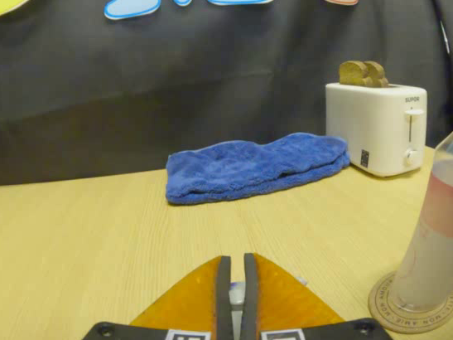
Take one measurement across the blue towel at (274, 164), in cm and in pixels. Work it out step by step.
True span ≈ 32.7 cm
Opposite edges: (168, 178), (347, 155)
Span in the image = √((347 - 168)² + (178 - 155)²) = 180 px
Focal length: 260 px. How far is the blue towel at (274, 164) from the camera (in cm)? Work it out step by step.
Distance from the camera = focal length · true span / span in the image = 260 · 32.7 / 180 = 47.2 cm
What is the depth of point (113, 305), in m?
0.189
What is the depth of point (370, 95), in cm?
37.7
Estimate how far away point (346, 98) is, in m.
0.454
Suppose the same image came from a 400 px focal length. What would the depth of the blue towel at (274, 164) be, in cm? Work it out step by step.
Distance from the camera = focal length · true span / span in the image = 400 · 32.7 / 180 = 72.7 cm
